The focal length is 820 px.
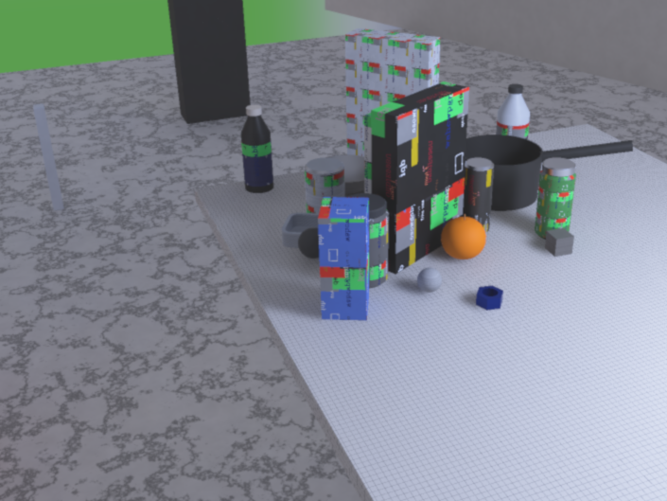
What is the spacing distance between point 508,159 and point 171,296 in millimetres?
1584

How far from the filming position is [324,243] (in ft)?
3.92

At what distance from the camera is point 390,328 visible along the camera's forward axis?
1.23 m

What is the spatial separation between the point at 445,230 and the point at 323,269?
0.28m

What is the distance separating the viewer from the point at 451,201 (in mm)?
1435

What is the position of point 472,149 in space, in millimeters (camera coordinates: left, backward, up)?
(-287, -1678, 209)

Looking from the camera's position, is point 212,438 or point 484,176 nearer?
point 484,176

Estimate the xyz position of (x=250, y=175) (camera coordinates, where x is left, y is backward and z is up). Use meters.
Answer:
(0.169, -1.662, 0.152)

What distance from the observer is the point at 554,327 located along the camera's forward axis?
122.2cm

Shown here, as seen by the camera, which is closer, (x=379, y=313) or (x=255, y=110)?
(x=379, y=313)

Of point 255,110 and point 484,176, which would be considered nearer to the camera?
point 484,176

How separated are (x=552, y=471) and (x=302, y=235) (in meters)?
0.61

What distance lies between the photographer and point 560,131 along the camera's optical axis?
77.00 inches

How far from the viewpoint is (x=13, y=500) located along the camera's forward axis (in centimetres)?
207.6

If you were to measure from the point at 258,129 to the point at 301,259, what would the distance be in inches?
13.19

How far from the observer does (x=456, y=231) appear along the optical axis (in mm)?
1373

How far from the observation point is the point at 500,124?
1.69m

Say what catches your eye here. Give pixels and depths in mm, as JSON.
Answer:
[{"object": "pot", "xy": [525, 177], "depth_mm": 1551}, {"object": "can", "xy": [323, 182], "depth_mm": 1495}, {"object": "bottle", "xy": [256, 152], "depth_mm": 1635}, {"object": "nut", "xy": [489, 297], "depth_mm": 1261}]
